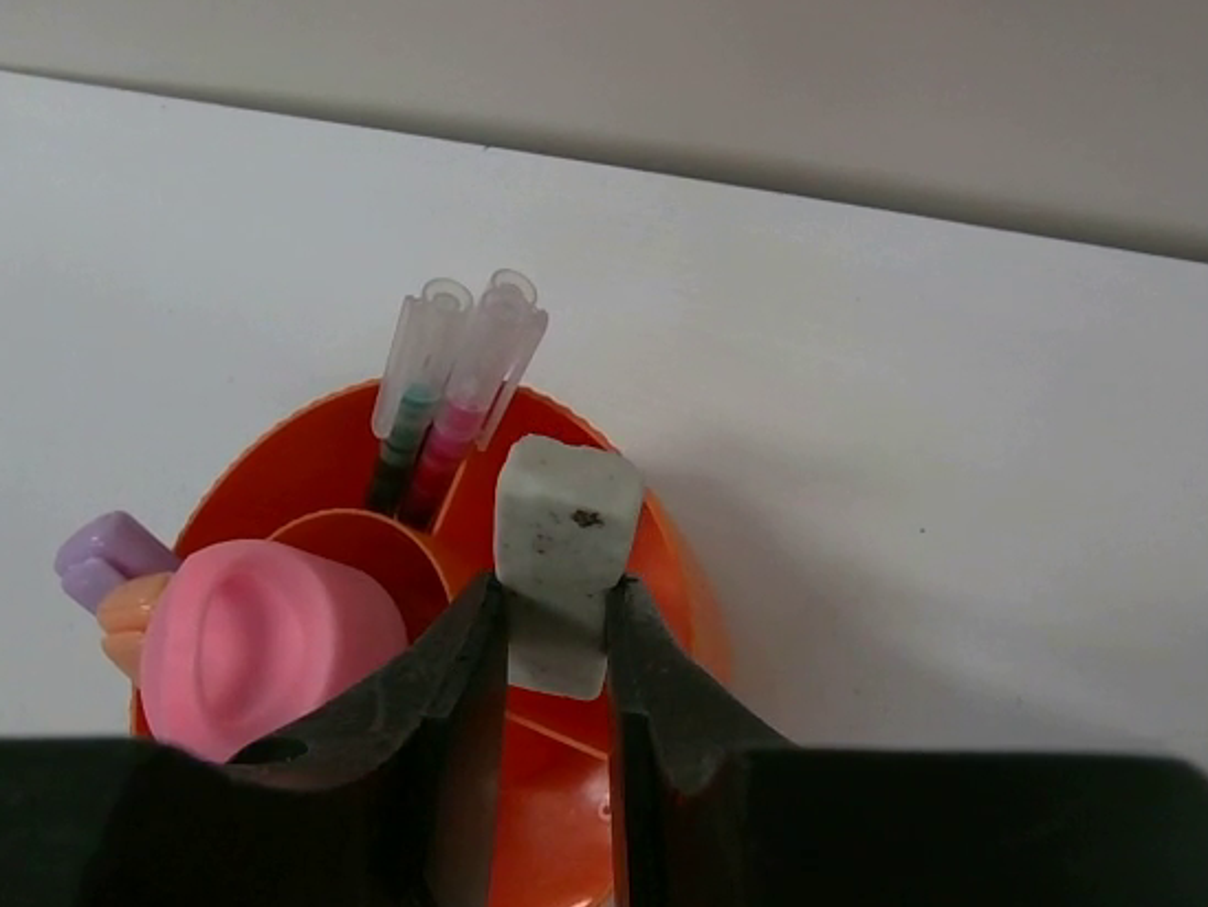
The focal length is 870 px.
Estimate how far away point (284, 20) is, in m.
0.334
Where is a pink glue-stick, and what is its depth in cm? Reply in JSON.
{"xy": [267, 630], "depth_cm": 14.6}
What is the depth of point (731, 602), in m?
0.278
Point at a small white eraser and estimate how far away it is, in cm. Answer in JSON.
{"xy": [568, 500], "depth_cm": 12.4}
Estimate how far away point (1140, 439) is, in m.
0.256
